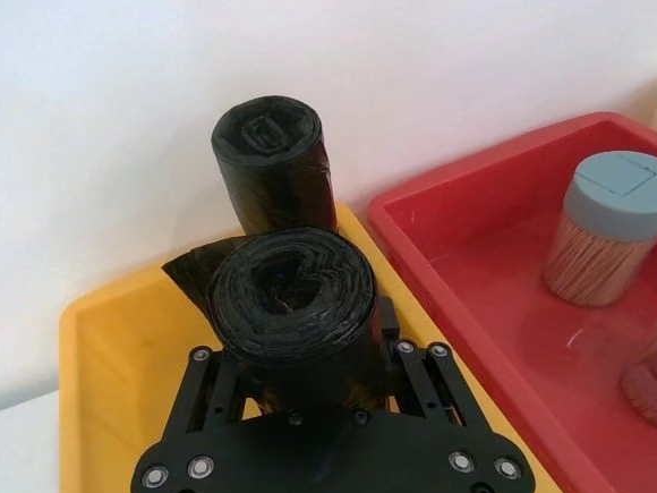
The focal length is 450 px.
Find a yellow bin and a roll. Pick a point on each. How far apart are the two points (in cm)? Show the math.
Yellow bin: at (128, 334), depth ≈ 28.2 cm
Roll: at (266, 141), depth ≈ 17.0 cm
Difference across the image ≈ 13.2 cm
Depth difference = 28.2 - 17.0 = 11.2 cm
Total distance = √(difference across the image² + depth difference²) = √(13.2² + 11.2²) = 17.3 cm
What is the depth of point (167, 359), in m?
0.301
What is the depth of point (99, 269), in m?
0.270
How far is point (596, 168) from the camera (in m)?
0.241
